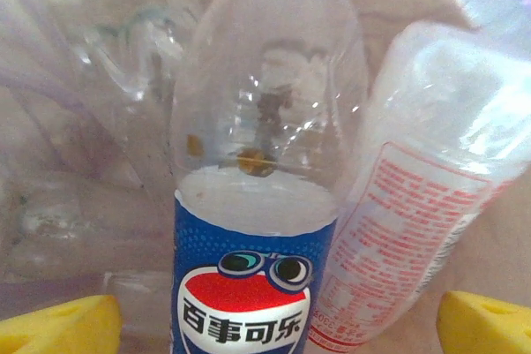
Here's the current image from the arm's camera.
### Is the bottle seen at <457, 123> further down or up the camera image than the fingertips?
up

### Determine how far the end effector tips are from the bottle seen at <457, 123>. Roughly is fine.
73 mm

